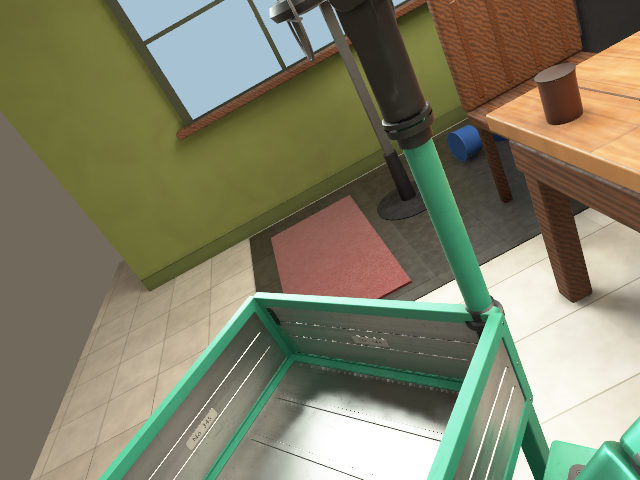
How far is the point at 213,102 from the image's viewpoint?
3.240 meters

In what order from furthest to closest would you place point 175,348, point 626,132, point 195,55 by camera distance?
point 195,55 > point 175,348 > point 626,132

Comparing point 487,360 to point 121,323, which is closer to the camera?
point 487,360

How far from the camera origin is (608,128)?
1.159m

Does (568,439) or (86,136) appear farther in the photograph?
(86,136)

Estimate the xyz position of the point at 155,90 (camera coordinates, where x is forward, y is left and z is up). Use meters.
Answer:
(3.159, 1.091, 0.991)

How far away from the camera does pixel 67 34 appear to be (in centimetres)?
293.4

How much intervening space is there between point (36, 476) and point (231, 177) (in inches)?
84.26

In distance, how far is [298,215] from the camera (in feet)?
11.777

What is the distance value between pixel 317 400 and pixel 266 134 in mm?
2823

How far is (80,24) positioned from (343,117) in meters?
1.782

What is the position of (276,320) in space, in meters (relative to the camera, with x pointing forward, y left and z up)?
(0.884, 0.081, -0.149)

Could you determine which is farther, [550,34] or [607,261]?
[550,34]

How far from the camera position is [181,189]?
346.9 centimetres

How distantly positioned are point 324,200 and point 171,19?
61.92 inches

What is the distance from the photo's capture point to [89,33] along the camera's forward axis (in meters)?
2.953

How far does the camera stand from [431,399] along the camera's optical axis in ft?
2.349

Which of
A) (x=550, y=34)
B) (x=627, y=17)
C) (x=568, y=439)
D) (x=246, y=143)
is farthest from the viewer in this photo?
(x=246, y=143)

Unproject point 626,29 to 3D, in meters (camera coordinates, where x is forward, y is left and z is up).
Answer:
(2.394, -1.540, 1.058)

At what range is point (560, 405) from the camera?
4.948 feet

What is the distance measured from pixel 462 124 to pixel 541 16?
1.411 meters

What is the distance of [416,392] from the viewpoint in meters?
0.738

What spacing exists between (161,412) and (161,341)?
96.43 inches
